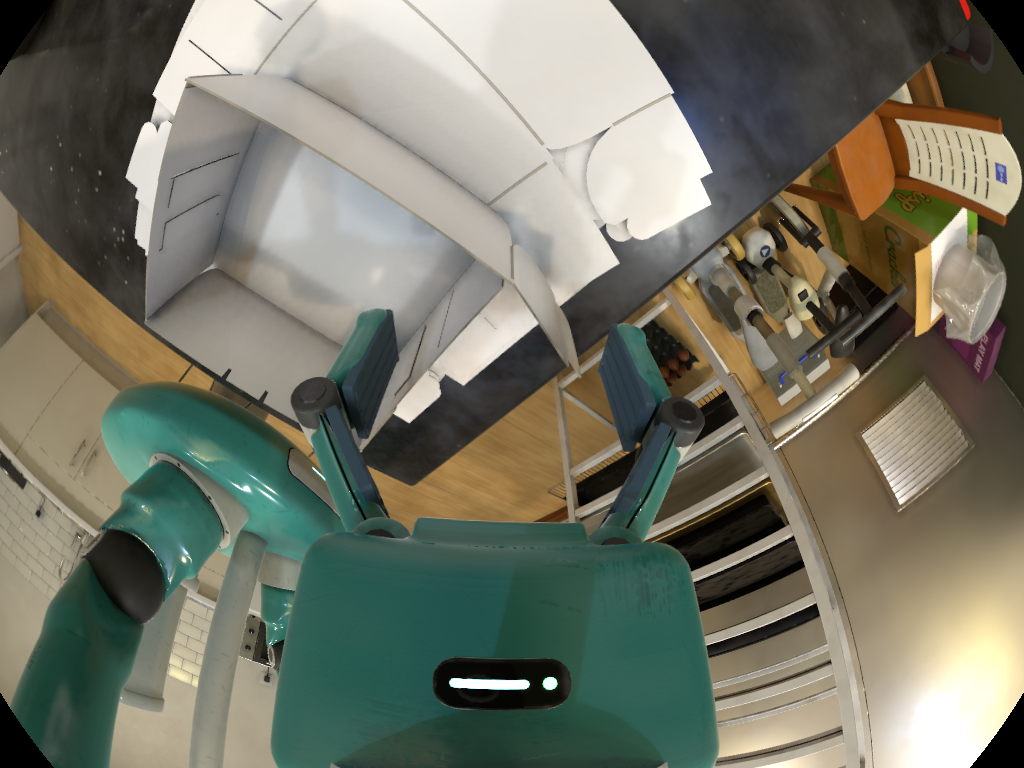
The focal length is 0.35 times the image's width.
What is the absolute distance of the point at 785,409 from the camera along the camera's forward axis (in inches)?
46.70

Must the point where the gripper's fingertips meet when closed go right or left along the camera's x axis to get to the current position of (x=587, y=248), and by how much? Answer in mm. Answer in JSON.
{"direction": "right", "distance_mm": 43}

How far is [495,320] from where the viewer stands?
20.1cm

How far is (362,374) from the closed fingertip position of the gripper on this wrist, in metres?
0.053

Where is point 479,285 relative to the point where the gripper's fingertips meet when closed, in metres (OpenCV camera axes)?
(-0.009, -0.026, 0.004)

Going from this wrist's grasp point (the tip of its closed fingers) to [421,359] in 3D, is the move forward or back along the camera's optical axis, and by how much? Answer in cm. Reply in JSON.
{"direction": "forward", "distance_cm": 2.0}

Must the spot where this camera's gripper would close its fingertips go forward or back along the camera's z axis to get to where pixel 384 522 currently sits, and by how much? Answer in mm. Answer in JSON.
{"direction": "back", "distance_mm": 68}

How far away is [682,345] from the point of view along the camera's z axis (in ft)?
3.809

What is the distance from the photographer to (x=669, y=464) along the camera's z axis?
0.306ft

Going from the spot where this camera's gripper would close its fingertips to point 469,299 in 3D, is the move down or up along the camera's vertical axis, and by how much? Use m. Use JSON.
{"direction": "up", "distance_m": 0.020}

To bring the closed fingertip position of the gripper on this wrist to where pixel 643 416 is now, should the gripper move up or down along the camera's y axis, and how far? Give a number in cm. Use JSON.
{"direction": "down", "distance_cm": 2.4}

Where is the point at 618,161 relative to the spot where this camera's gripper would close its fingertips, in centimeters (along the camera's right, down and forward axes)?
(5.3, -8.8, 0.3)

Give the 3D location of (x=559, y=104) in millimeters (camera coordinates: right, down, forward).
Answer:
(21, -121, 122)

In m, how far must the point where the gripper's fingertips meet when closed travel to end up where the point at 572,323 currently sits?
0.085

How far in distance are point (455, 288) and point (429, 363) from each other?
0.054m

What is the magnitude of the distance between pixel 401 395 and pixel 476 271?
6.5 cm

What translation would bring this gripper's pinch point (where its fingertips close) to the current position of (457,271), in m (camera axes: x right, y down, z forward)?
(-0.024, -0.045, 0.044)

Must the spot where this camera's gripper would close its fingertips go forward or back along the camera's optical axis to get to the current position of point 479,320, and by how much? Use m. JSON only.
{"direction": "forward", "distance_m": 0.065}

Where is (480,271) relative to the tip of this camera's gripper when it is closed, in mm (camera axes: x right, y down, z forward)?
(-10, -35, 16)

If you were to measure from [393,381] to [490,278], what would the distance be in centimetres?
8.5
